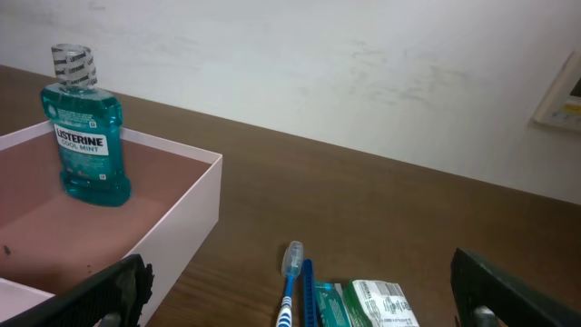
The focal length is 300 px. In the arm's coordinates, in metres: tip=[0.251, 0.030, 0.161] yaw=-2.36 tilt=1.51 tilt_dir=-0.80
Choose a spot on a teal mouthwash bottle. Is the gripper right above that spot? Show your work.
Teal mouthwash bottle: pixel (82, 107)
Spot straight below the gripper: below the picture
Offset right in the picture ≈ -0.197 m
Offset up in the picture ≈ 0.206 m
Picture right, in the arm's axes = (cos(yaw), sin(yaw)) = (cos(-2.36), sin(-2.36)) = (-0.710, -0.704)
Picture up, in the arm's axes = (-sin(yaw), cos(yaw)) = (0.704, -0.710)
Move = offset right × picture right + offset up × picture up = -0.197 × (-0.710, -0.704) + 0.206 × (0.704, -0.710) = (0.285, -0.008) m
New position = tip + move = (0.251, 0.030) + (0.285, -0.008) = (0.536, 0.022) m
Length of the move = √(0.285² + (-0.008)²) = 0.285 m
Lined up (within 0.02 m)? 0.285 ≥ 0.02, so no
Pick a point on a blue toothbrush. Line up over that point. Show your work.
Blue toothbrush: pixel (293, 254)
Spot straight below the gripper: below the picture
Offset right in the picture ≈ 0.033 m
Offset up in the picture ≈ 0.161 m
Picture right, in the arm's axes = (cos(yaw), sin(yaw)) = (cos(-2.36), sin(-2.36)) = (-0.710, -0.704)
Picture up, in the arm's axes = (-sin(yaw), cos(yaw)) = (0.704, -0.710)
Move = offset right × picture right + offset up × picture up = 0.033 × (-0.710, -0.704) + 0.161 × (0.704, -0.710) = (0.090, -0.138) m
New position = tip + move = (0.251, 0.030) + (0.090, -0.138) = (0.341, -0.108) m
Length of the move = √(0.090² + (-0.138)²) = 0.165 m
Already lined up (within 0.02 m)? 0.165 ≥ 0.02, so no
